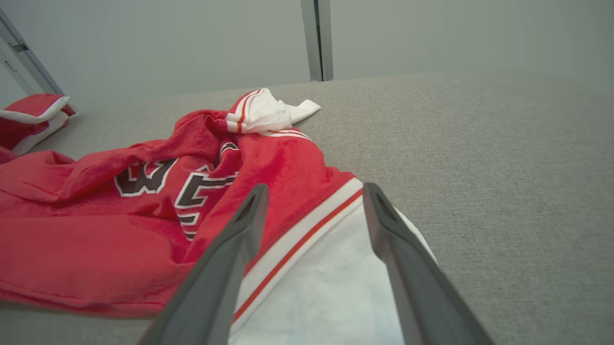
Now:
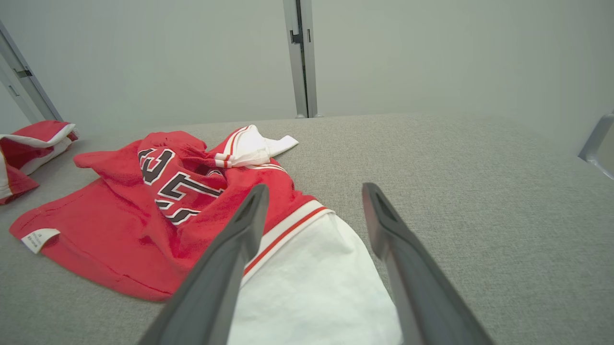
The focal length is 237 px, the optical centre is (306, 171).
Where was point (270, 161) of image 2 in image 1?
[291, 127]
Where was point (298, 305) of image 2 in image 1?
[341, 315]
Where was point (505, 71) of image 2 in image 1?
[551, 23]
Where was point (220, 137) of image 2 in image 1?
[228, 104]
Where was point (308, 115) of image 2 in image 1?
[322, 79]
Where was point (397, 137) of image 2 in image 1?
[440, 99]
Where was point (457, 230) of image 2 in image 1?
[536, 213]
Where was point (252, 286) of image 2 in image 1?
[282, 291]
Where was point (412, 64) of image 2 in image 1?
[444, 15]
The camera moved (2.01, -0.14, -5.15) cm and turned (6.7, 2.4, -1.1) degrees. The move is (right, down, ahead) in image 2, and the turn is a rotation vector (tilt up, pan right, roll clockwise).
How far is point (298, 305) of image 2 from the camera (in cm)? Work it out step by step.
In image 1: (341, 315)
Lens distortion: small
With the camera's turn undone = (341, 315) rotated by (-6.7, -2.4, 1.1) degrees = (330, 356)
Disparity in y = 356 − 305 = 51 px
Pixels from centre = 356 − 171 = 185 px
Depth = (focal length × move down − pixels from centre × move ahead) / disparity = (237 × (-0.14) − 185 × (-5.15)) / 51 = (-33.18 − (-952.75)) / 51 = 919.57 / 51 = 18.0 cm
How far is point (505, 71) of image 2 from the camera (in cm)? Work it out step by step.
In image 1: (551, 23)
Lens distortion: too large to triangulate
Depth by eye ≈ 70.5 cm
